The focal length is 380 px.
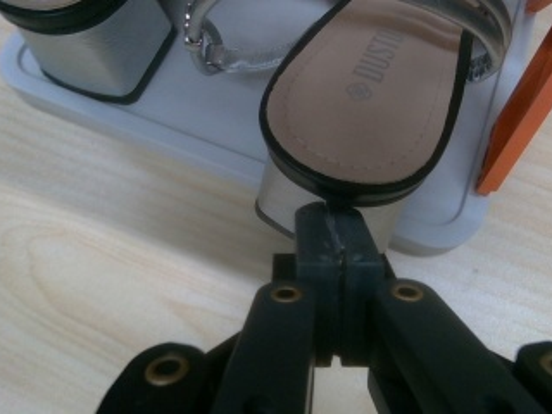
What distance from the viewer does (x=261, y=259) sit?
16.4 cm

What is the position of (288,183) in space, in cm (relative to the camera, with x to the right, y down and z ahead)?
(0.3, -0.6, 9.5)

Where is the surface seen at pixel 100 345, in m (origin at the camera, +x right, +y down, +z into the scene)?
(-0.071, 0.057, 0.155)

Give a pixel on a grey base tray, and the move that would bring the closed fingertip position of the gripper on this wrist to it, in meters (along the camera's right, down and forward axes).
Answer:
[187, 112], offset (-0.054, -0.050, 0.064)

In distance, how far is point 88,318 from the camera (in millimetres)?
159

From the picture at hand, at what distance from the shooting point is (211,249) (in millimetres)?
166

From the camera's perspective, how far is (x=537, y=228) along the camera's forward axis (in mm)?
163

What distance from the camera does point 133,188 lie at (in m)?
0.177

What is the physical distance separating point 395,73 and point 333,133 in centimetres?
2.9

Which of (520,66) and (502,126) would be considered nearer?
(502,126)

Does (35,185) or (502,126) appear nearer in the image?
(502,126)

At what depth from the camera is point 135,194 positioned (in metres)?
0.176

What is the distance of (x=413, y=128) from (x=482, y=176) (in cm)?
8.3

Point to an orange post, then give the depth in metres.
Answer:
(540, 95), 0.129 metres

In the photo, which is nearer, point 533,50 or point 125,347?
point 125,347

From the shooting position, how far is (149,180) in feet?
0.584

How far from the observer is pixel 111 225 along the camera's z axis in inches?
6.75
